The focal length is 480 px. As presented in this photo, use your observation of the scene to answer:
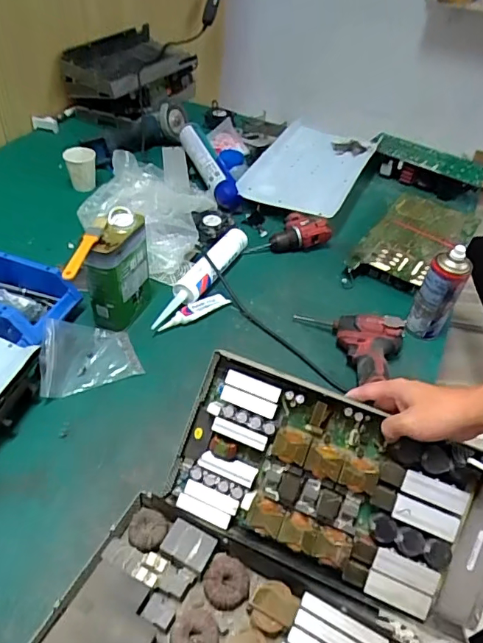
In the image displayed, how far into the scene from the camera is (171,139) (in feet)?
4.289

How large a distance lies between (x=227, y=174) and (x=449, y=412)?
813 mm

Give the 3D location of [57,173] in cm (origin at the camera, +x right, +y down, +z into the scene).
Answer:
(-45.9, -37.1, 120.8)

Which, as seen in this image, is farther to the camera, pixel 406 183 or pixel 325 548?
pixel 406 183

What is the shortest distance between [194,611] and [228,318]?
495mm

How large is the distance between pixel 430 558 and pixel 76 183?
103.6 centimetres

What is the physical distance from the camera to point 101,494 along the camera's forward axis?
2.117 feet

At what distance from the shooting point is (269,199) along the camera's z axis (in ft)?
3.699

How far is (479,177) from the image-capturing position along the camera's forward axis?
125.3cm

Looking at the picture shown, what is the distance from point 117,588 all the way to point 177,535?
0.270ft

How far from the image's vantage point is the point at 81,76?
130.3 cm

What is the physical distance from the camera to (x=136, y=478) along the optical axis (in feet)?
2.167

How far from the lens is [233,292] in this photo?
90.8 cm

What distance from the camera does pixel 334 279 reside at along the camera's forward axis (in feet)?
3.373

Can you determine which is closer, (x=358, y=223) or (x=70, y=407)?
(x=70, y=407)

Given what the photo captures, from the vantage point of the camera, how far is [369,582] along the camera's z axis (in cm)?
55.1

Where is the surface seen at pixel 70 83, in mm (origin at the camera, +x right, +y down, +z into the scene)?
(-469, -653, 1324)

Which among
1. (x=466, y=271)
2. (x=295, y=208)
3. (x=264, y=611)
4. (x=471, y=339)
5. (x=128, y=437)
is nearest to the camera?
(x=264, y=611)

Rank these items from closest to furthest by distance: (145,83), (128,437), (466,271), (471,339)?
1. (128,437)
2. (466,271)
3. (145,83)
4. (471,339)

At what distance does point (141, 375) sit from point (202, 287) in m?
0.209

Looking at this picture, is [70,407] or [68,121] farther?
[68,121]

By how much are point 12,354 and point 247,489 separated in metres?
0.386

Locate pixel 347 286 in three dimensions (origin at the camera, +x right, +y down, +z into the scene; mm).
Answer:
(217, -72, 990)
